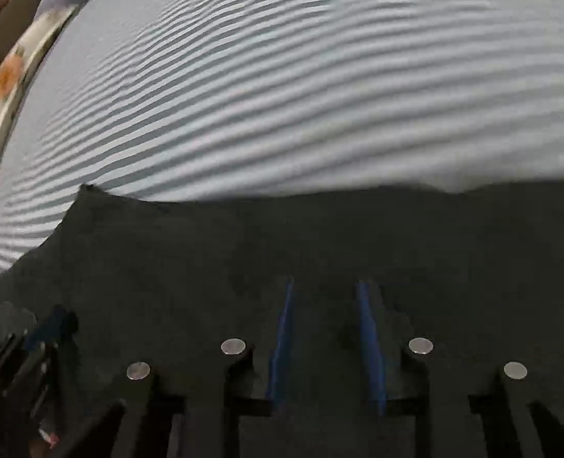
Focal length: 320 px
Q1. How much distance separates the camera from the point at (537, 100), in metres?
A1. 0.133

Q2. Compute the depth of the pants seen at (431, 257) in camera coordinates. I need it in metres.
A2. 0.140

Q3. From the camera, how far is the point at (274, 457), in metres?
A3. 0.128

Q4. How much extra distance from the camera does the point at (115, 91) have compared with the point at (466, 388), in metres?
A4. 0.254

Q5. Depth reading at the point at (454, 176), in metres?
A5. 0.146

